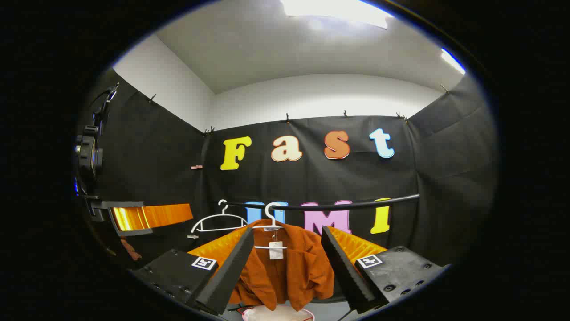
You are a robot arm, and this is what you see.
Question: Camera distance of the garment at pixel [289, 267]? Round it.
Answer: About 36 cm

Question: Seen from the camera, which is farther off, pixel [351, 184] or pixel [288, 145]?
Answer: Pixel [288, 145]

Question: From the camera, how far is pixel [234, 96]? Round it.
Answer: About 185 cm

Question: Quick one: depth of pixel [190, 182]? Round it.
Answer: About 95 cm

